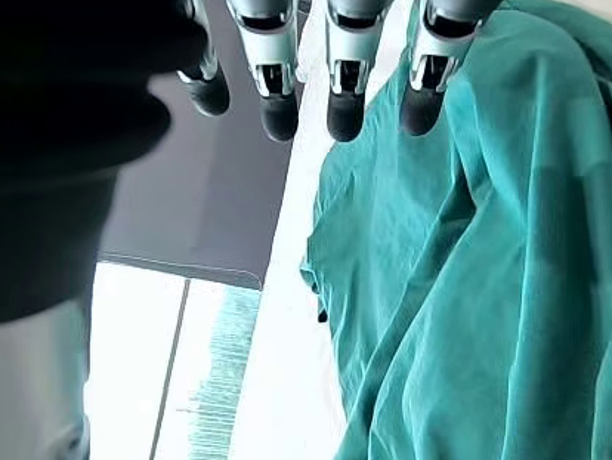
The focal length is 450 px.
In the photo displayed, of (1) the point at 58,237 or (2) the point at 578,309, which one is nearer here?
(1) the point at 58,237

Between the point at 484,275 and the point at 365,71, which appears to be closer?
the point at 365,71

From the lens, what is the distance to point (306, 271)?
567 millimetres

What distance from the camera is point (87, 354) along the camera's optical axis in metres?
0.07

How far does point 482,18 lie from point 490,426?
15.9 cm

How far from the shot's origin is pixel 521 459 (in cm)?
15.0

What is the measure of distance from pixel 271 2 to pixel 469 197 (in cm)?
17.7

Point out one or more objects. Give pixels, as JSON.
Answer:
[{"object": "teal cloth", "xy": [507, 342]}]

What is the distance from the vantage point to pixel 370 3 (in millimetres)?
94

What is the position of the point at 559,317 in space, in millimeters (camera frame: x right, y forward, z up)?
(88, 151, -30)

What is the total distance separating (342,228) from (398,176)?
0.437 ft

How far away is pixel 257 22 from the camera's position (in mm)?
125

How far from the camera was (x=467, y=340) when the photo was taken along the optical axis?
204mm

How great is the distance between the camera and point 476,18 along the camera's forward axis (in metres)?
0.10

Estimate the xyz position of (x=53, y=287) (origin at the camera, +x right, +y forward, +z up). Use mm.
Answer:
(-34, 61, -8)

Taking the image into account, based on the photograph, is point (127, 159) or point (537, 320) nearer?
point (127, 159)

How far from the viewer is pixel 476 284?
20.9 centimetres
